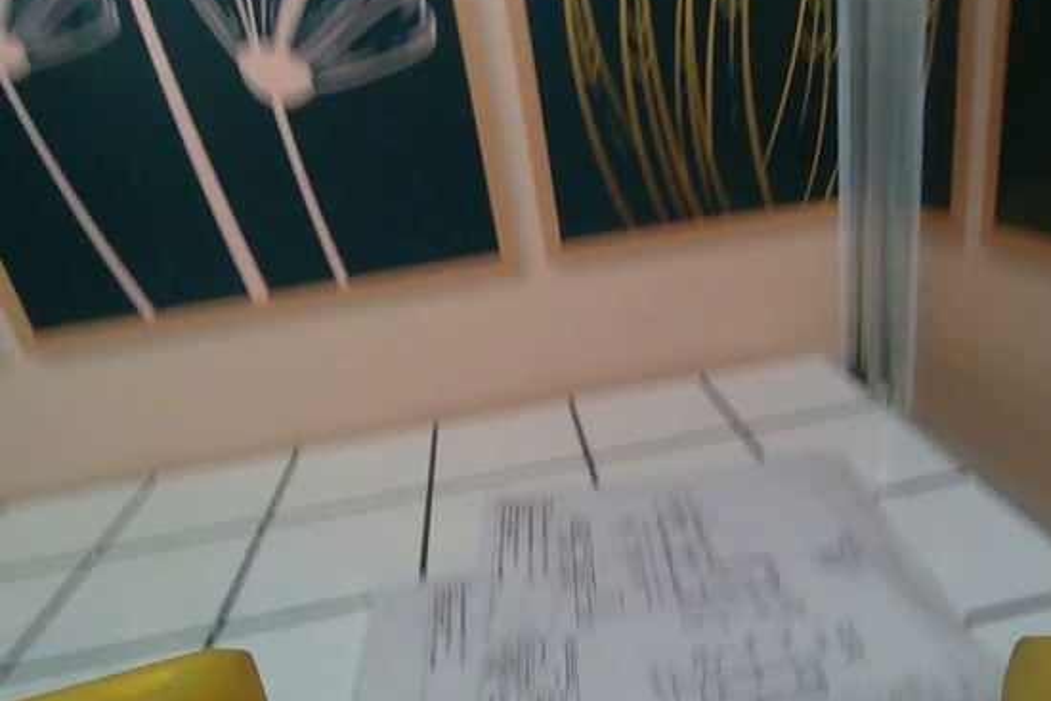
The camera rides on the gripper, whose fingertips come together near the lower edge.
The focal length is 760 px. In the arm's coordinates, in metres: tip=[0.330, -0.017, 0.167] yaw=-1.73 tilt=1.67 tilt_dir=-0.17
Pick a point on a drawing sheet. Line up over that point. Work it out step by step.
Drawing sheet: pixel (698, 667)
Where the gripper would land: below the image
Offset right in the image ≈ 0.012 m
Offset up in the image ≈ 0.171 m
Image right, in the arm's axes = (cos(yaw), sin(yaw)) = (cos(-1.73), sin(-1.73)) = (-0.159, -0.987)
Image up, in the arm's axes = (-sin(yaw), cos(yaw)) = (0.987, -0.159)
Move = offset right × image right + offset up × image up = 0.012 × (-0.159, -0.987) + 0.171 × (0.987, -0.159) = (0.167, -0.039) m
Goal = tip + move = (0.330, -0.017) + (0.167, -0.039) = (0.497, -0.056) m
Length of the move = √(0.167² + (-0.039)²) = 0.171 m
Lined up before the move (within 0.02 m)? 0.171 ≥ 0.02, so no
